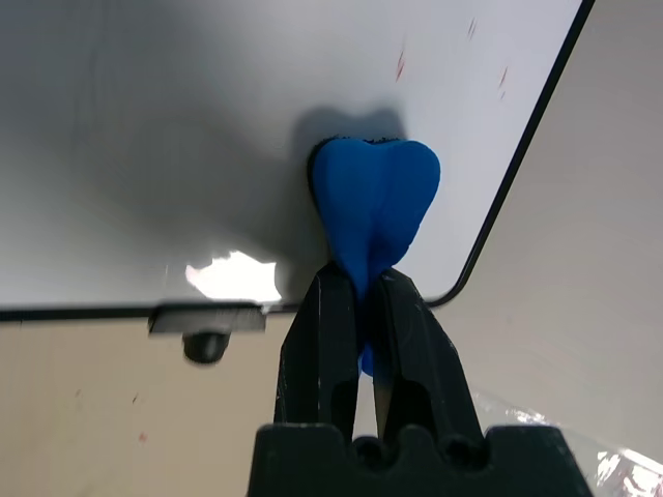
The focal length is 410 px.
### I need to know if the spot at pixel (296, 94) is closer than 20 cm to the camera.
Yes

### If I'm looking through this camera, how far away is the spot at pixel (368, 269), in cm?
11.2 cm

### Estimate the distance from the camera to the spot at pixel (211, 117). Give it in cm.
10.1 cm

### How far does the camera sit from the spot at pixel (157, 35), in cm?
8.9 cm

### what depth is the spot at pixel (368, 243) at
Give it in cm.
11.2 cm

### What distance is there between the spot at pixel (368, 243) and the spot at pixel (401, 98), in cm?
4.4 cm

